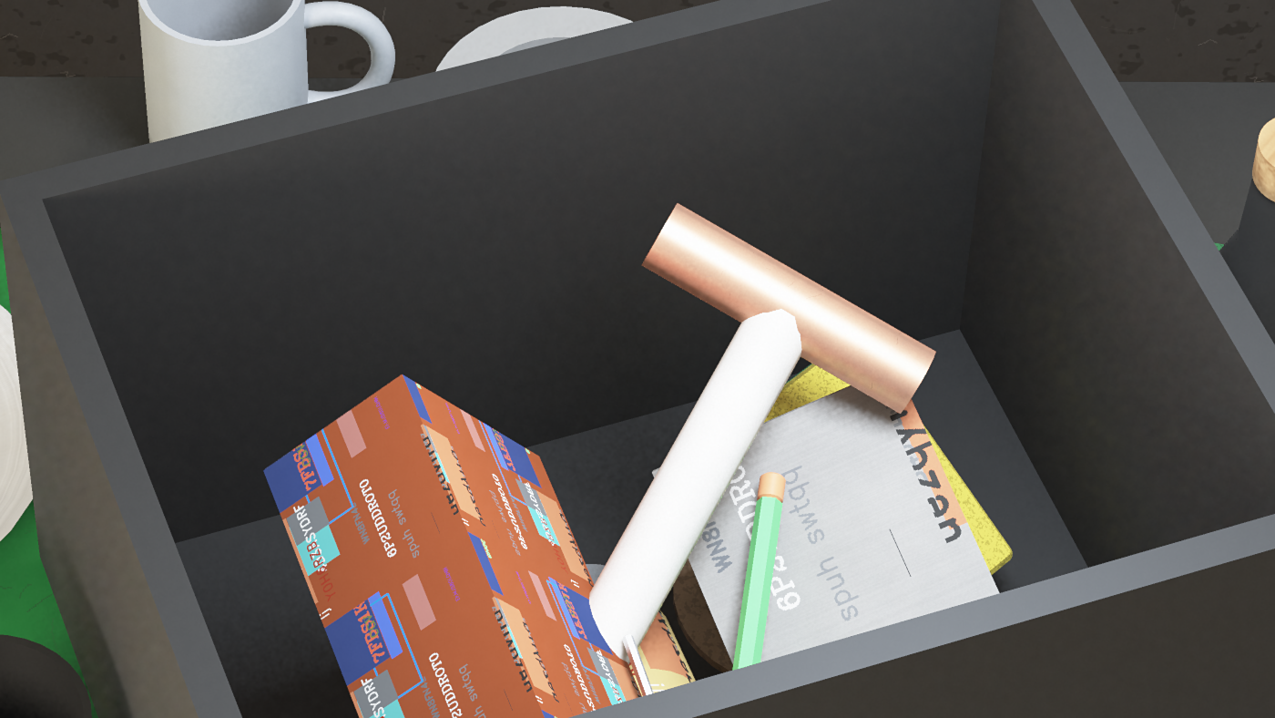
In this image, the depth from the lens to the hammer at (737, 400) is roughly 169 cm.
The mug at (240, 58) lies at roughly 188 cm from the camera.
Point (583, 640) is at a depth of 164 cm.
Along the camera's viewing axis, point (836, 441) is 172 cm out.
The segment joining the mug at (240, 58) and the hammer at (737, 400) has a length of 31 cm.
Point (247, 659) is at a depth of 178 cm.
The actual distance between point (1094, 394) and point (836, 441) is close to 11 cm.
